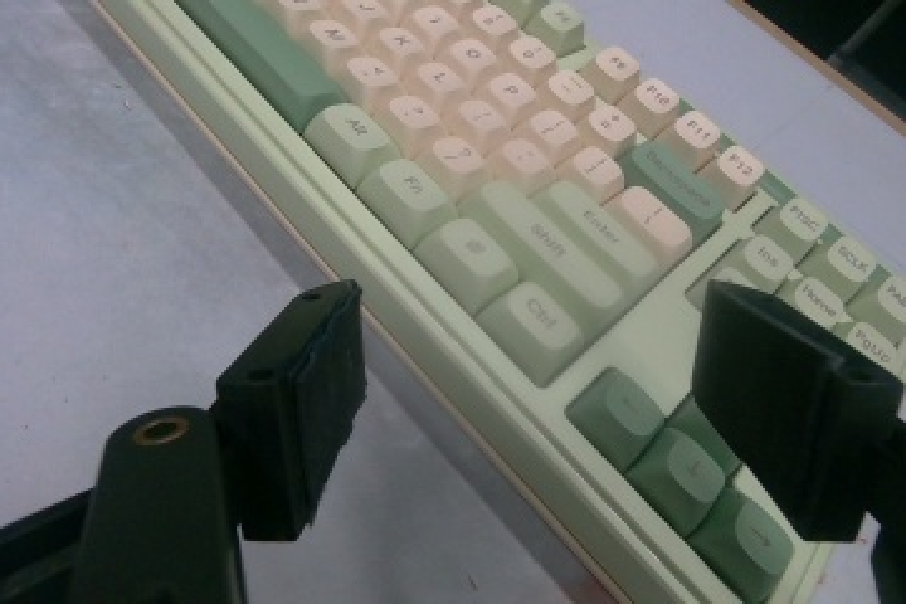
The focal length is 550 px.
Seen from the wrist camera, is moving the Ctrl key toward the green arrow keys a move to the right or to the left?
right
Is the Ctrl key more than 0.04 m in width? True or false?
False
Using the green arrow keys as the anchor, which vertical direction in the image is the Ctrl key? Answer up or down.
up
